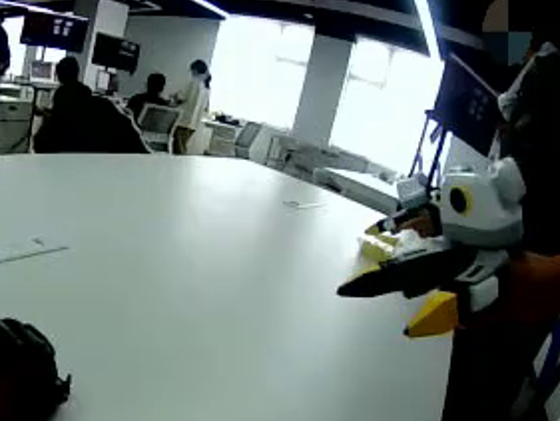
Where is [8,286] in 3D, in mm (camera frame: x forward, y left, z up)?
(419, 318, -83)

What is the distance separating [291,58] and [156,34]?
2.528 meters

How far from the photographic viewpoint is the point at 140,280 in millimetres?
550

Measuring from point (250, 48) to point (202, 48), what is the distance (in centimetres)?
80.4

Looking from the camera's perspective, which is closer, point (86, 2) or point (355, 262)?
point (355, 262)

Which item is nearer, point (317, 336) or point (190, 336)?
point (190, 336)

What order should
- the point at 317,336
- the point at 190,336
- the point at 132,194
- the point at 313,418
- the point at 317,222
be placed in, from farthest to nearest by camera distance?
the point at 317,222
the point at 132,194
the point at 317,336
the point at 190,336
the point at 313,418

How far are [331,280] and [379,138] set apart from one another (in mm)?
5237

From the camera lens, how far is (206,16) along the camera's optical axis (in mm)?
6706

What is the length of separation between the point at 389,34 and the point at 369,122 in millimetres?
1355

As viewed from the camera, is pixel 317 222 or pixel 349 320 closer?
pixel 349 320

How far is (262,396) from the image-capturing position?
398 millimetres

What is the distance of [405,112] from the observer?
5622mm

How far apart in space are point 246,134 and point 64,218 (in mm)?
4737

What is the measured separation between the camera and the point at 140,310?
0.474 metres

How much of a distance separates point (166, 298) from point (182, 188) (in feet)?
2.221

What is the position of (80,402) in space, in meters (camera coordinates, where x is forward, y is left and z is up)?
(0.297, 0.162, -0.159)

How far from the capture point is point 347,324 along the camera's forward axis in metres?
0.643

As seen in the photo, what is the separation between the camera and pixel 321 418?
1.300 feet

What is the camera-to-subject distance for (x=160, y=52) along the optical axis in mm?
6918

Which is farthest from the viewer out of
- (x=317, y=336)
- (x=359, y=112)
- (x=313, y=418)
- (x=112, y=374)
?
(x=359, y=112)

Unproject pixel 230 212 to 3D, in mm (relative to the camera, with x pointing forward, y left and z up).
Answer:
(1058, 125, -5)

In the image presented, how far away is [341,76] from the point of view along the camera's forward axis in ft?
19.605
